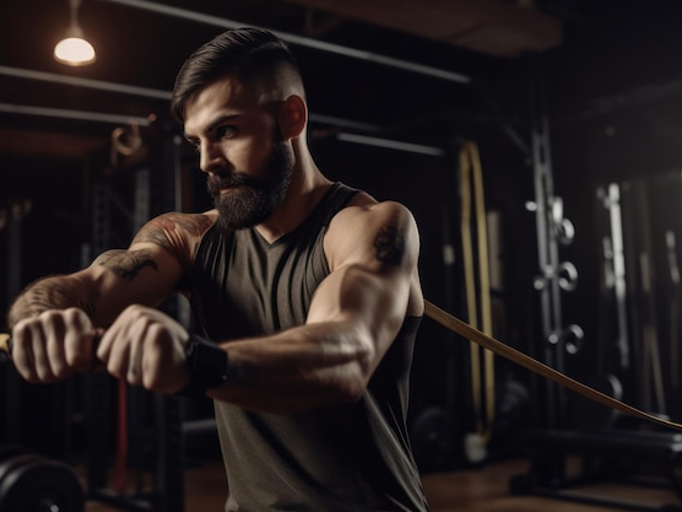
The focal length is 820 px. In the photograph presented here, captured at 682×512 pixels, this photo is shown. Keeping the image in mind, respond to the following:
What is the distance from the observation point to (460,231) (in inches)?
217

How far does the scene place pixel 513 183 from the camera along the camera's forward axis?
6.57 meters

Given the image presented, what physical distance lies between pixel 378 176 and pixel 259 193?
17.4 ft

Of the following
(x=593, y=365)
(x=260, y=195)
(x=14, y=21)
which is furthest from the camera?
(x=593, y=365)

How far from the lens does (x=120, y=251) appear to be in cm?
157

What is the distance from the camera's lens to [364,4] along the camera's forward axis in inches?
160

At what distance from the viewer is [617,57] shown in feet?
18.2

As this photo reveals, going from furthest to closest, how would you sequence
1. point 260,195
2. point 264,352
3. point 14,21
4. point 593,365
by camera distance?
point 593,365 → point 14,21 → point 260,195 → point 264,352

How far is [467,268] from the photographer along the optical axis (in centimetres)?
516

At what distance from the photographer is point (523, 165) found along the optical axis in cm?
647

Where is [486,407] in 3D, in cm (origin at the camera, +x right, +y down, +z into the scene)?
(88, 91, 495)

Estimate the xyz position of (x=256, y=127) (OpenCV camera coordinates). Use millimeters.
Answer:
(-136, -209, 1324)

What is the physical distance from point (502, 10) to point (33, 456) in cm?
347

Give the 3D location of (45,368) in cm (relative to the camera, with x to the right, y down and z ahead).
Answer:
(-35, 13, 95)

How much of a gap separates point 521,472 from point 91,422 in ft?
9.76

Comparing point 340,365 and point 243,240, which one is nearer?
point 340,365

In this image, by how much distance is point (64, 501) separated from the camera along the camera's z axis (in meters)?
4.08

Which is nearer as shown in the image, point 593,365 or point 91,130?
point 593,365

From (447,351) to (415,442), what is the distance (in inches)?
28.4

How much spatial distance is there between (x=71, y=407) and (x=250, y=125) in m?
5.19

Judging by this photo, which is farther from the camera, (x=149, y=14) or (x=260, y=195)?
(x=149, y=14)

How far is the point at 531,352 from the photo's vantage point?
599 cm

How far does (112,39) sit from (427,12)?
2.33 m
